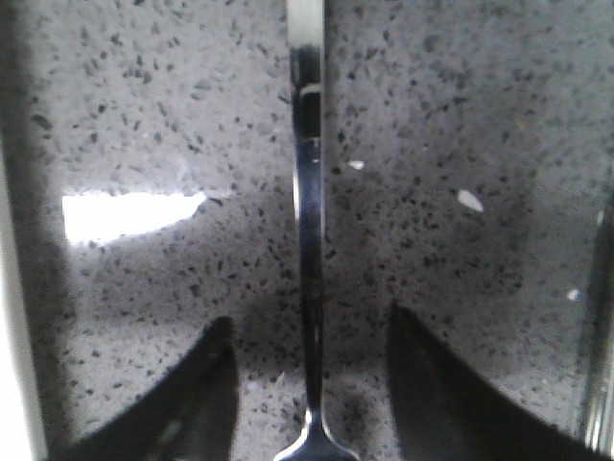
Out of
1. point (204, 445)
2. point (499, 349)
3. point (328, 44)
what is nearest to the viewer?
point (204, 445)

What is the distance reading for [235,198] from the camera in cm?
11.8

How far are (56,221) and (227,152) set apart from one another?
1.81 inches

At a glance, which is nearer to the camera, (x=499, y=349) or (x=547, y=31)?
(x=547, y=31)

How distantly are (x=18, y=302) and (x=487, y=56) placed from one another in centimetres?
12.5

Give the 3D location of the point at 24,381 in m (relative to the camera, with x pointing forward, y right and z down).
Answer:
(0.115, -0.068, 0.039)

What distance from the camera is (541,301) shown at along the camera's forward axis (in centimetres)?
12.8

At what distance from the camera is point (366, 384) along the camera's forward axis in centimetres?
13.2

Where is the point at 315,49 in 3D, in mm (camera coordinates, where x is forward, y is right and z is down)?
(108, 3, -39)

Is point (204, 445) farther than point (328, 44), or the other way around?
point (328, 44)

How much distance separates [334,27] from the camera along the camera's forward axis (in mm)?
109

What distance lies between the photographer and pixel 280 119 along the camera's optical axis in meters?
0.11

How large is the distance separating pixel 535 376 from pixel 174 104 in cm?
12.1

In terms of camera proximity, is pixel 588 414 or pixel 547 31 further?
pixel 588 414

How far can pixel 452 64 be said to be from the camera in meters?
0.11

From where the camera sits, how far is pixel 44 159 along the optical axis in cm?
11.4

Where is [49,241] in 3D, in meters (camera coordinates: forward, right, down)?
(0.119, -0.064, 0.006)

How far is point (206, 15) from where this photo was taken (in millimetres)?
107

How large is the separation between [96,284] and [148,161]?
3.5 centimetres

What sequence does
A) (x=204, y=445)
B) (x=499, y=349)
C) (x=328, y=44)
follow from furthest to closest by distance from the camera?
(x=499, y=349) > (x=328, y=44) > (x=204, y=445)

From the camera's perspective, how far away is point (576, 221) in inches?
4.82

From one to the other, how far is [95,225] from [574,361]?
13.4 cm
